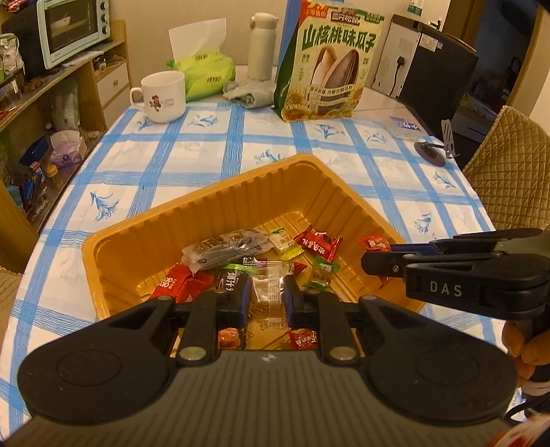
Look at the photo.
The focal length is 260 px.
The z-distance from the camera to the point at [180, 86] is 39.6 cm.
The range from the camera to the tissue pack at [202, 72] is 46.8 cm.
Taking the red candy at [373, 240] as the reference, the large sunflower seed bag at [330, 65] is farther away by 20.3 cm.
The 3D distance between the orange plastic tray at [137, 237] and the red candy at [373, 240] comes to 20.8 cm.
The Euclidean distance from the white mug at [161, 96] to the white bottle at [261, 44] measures 31.4 cm.
